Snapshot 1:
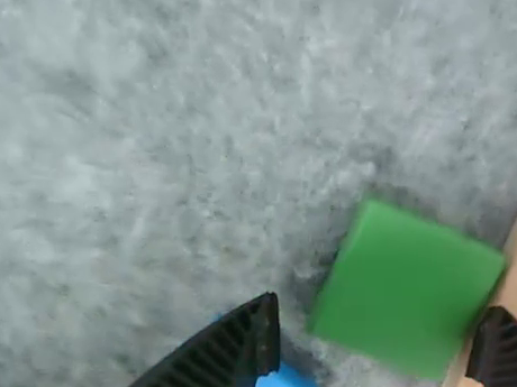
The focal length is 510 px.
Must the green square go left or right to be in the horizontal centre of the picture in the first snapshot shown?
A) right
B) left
B
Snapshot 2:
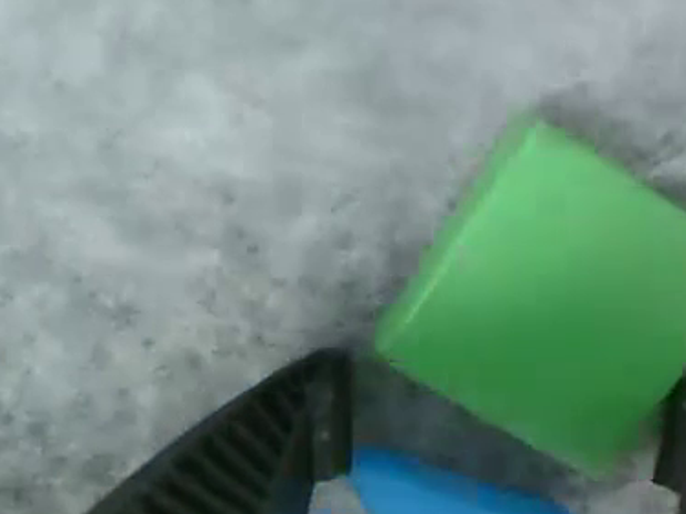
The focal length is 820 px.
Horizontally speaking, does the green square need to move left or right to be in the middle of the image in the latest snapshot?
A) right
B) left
B
